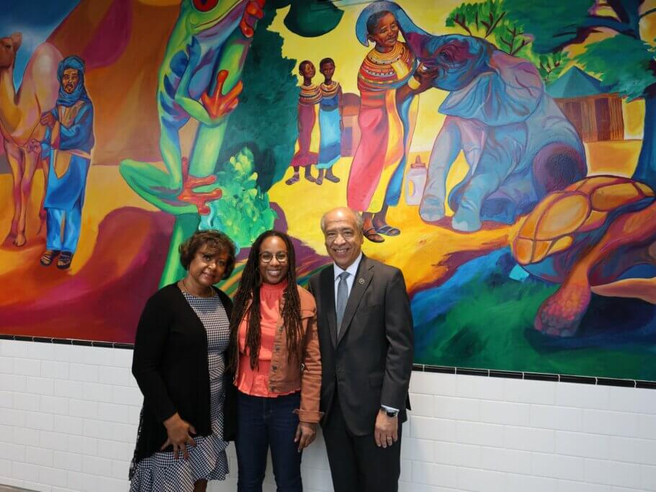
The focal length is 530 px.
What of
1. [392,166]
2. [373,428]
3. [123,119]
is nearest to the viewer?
[373,428]

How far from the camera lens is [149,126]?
3.31 metres

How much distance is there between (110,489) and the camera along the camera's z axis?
3.34 m

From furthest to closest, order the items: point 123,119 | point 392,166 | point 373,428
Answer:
1. point 123,119
2. point 392,166
3. point 373,428

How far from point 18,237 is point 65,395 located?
1103 mm

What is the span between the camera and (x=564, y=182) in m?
2.59

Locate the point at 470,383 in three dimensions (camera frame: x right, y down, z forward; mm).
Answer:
(722, 697, 2719)

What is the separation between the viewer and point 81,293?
3.44 meters

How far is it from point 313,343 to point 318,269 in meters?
0.58

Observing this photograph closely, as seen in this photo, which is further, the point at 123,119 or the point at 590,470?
the point at 123,119

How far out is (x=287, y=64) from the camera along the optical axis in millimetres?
3054

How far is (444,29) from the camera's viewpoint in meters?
2.77

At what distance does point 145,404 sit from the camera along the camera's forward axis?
243 centimetres

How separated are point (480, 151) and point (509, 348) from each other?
0.99m

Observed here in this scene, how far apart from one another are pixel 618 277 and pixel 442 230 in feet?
2.74

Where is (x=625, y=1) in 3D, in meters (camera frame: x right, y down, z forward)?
(1.39, -1.14, 2.51)

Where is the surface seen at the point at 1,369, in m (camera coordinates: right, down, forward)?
(-2.23, 0.84, 3.63)

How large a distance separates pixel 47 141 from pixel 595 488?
12.3 ft

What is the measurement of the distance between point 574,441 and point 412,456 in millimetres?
786

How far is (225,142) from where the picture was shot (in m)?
3.17

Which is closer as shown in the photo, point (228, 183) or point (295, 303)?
point (295, 303)

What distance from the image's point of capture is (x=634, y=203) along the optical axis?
250 centimetres
